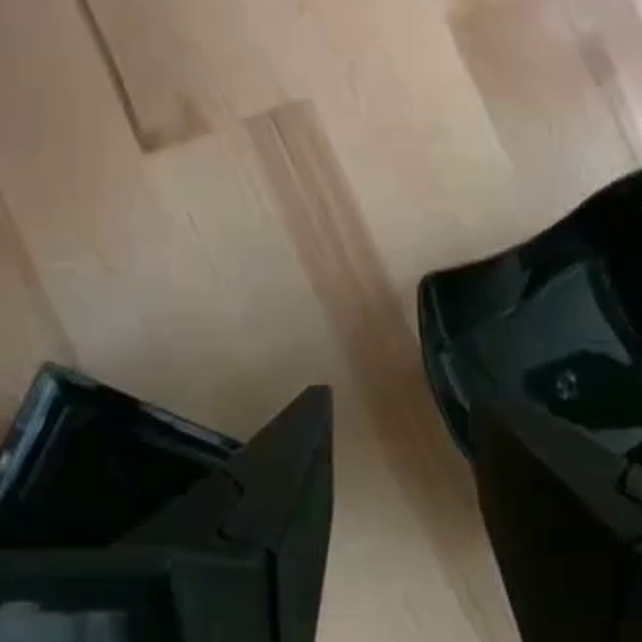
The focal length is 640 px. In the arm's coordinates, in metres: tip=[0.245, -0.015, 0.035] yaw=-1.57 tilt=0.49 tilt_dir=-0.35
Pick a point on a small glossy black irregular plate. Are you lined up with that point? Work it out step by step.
Small glossy black irregular plate: at (625, 354)
Spot straight below the gripper: (361, 404)
Gap right in the image ≈ 0.064 m
Gap up in the image ≈ 0.012 m
Image right, in the arm's axes = (cos(yaw), sin(yaw)) = (cos(-1.57), sin(-1.57)) = (0.001, -1.000)
Image up, in the arm's axes = (-sin(yaw), cos(yaw)) = (1.000, 0.001)
Move = gap right × image right + gap up × image up = 0.064 × (0.001, -1.000) + 0.012 × (1.000, 0.001) = (0.012, -0.064) m
Goal = tip + move = (0.245, -0.015) + (0.012, -0.064) = (0.257, -0.079) m
Length of the move = √(0.012² + (-0.064)²) = 0.065 m
Lined up (within 0.02 m)? 0.065 ≥ 0.02, so no
